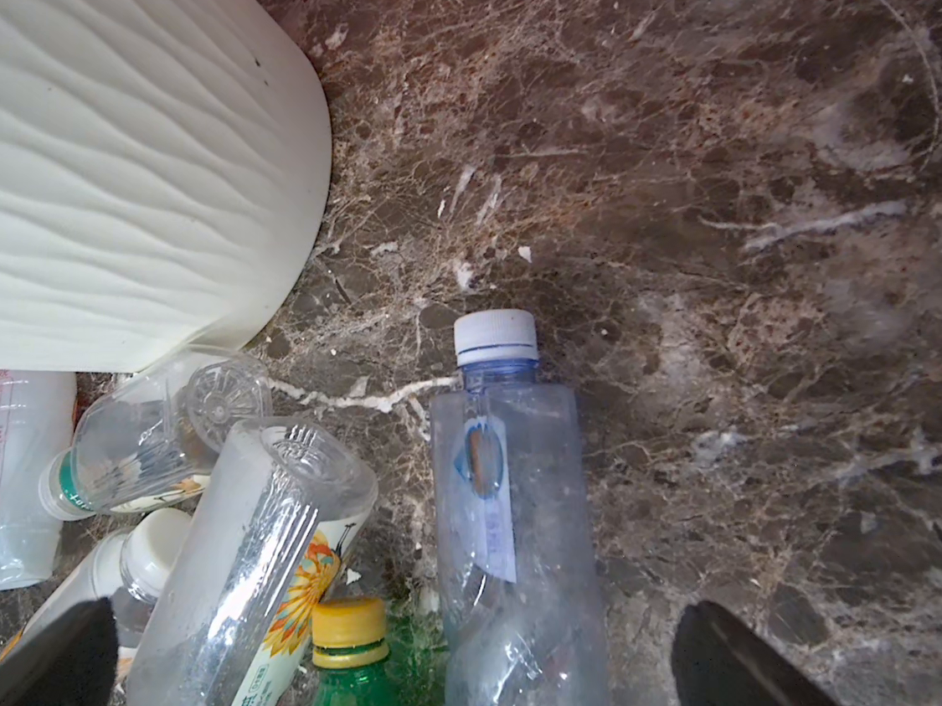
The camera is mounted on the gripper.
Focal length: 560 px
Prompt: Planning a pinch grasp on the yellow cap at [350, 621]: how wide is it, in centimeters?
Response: 2.9 cm

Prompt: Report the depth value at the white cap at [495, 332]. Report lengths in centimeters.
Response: 21.3 cm

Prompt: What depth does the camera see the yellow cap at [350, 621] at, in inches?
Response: 8.7 in

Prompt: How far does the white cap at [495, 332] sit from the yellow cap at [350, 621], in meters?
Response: 0.120 m

